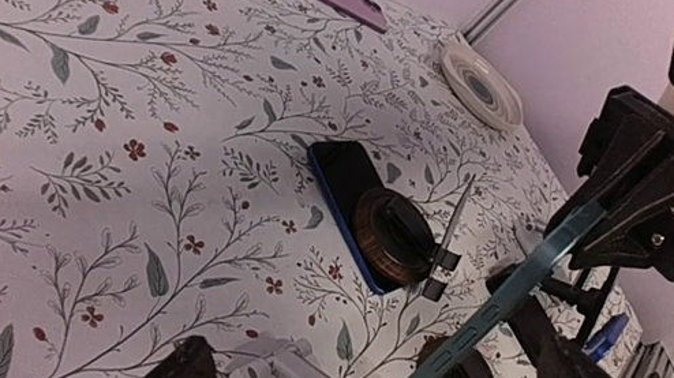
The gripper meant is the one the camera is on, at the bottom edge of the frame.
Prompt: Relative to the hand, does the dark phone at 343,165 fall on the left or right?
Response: Left

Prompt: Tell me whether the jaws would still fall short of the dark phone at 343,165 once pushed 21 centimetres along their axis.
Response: Yes

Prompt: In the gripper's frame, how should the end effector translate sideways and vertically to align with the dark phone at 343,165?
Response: 3.2 centimetres left, 12.3 centimetres down

